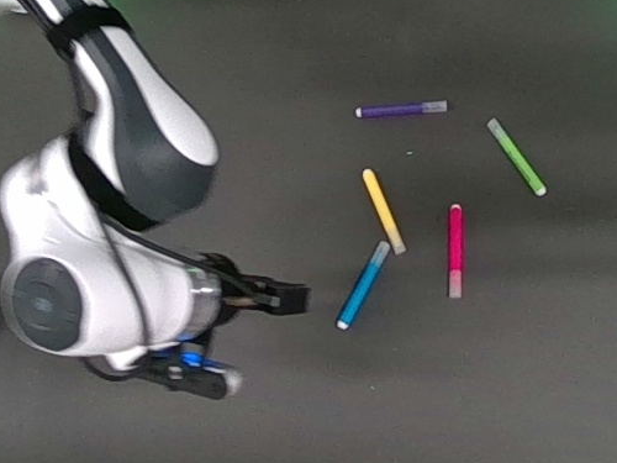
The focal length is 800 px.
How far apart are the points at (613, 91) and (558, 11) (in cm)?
15.7
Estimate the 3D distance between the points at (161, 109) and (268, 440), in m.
0.559
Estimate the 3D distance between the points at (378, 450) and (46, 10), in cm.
66.1
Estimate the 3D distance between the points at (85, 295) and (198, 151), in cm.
13.4
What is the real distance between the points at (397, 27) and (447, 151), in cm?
21.3
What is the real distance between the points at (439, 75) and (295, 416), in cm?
53.9
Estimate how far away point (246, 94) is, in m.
1.206
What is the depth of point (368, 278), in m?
1.084
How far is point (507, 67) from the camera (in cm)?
119.6
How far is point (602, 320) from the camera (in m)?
1.058
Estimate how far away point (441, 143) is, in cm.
116.1
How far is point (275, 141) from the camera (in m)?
1.174
